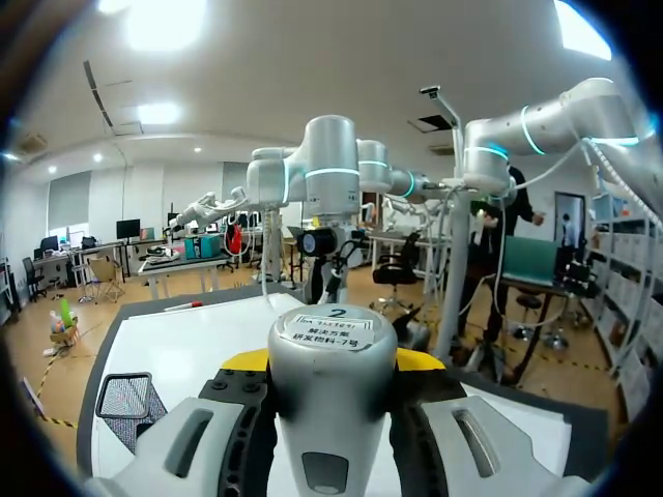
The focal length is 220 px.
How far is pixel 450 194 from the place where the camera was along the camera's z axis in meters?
0.801

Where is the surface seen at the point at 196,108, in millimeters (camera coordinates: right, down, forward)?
(-1944, -2056, 2030)

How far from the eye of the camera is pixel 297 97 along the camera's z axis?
2.281 m

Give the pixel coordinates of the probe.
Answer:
(332, 357)

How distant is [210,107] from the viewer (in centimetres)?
212.4

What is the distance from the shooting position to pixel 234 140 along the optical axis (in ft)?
11.007

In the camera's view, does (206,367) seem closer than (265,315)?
Yes

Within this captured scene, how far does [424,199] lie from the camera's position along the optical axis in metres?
0.946

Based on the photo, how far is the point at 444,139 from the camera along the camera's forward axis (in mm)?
3231

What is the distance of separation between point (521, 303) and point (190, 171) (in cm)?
620.7

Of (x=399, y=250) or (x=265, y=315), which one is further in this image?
(x=399, y=250)

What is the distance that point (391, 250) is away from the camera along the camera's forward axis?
4.282 meters

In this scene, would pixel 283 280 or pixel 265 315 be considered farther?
pixel 283 280

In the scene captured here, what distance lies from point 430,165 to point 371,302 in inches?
139.20

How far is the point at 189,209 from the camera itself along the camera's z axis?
1.347 meters

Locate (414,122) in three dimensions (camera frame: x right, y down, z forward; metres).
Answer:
(1.218, -2.101, 2.814)

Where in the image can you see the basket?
(125, 398)

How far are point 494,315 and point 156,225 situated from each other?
19.116ft

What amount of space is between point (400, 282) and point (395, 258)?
5.242 ft
